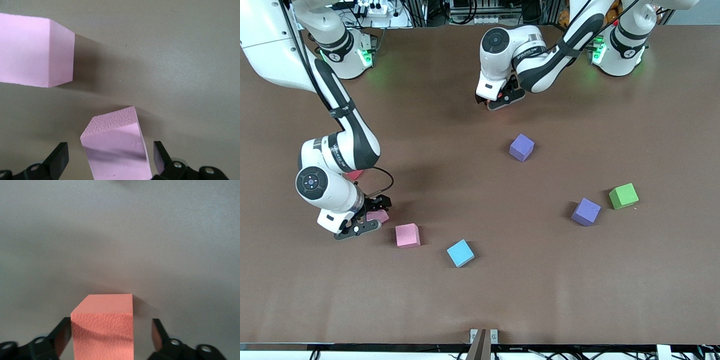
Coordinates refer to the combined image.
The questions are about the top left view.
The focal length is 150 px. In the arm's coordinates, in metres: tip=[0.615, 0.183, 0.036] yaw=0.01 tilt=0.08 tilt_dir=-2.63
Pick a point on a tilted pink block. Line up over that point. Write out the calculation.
Tilted pink block: pixel (114, 150)
Spot straight below the gripper: (111, 143)
Gap right in the image ~ 0.006 m
Gap up in the image ~ 0.005 m (as if seen from straight overhead; perspective puts the point's pixel below the landing spot)
Image right, in the arm's axes = (cos(yaw), sin(yaw)) = (cos(0.01), sin(0.01)) = (1.000, 0.010)
Image up, in the arm's axes = (-sin(yaw), cos(yaw)) = (-0.010, 1.000)
Move = gap right * image right + gap up * image up = 0.006 * (1.000, 0.010) + 0.005 * (-0.010, 1.000) = (0.006, 0.005) m
Goal = tip + move = (0.615, 0.183) + (0.006, 0.005) = (0.621, 0.188) m
Length of the move = sqrt(0.006**2 + 0.005**2) = 0.008 m
Lined up to begin with (within 0.02 m)? 0.008 < 0.02, so yes
